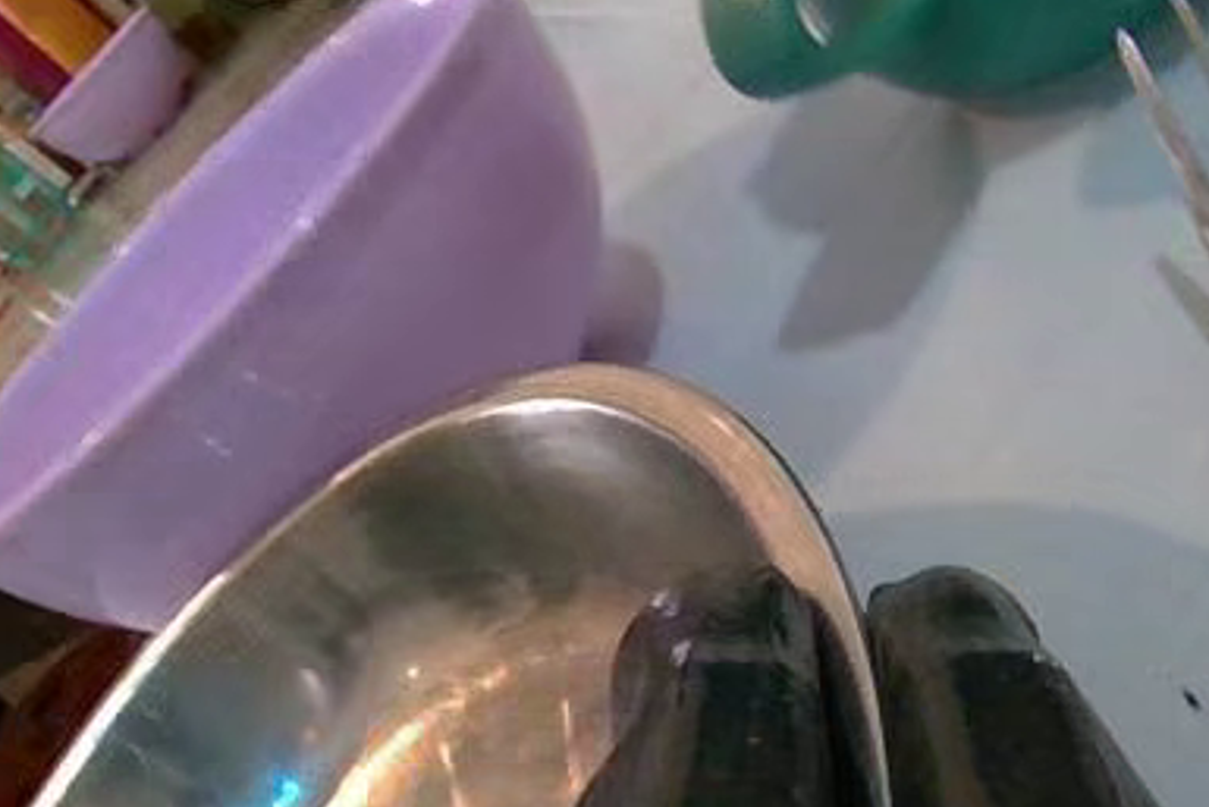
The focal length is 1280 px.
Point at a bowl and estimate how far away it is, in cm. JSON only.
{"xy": [381, 249], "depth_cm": 16.3}
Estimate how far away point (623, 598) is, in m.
0.163
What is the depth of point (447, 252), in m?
0.173
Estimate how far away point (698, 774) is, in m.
0.070
